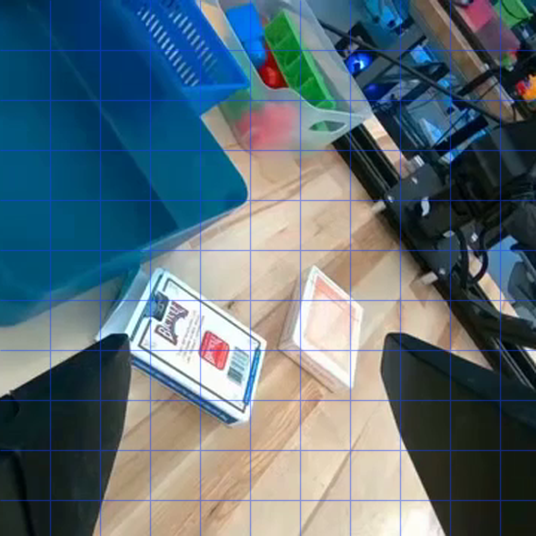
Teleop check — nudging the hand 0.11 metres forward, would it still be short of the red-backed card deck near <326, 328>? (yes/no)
Yes.
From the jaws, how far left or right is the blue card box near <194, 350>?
Left: 0.027 metres.
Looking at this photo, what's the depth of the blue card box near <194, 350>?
0.302 metres.
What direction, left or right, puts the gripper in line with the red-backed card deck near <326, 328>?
Right.
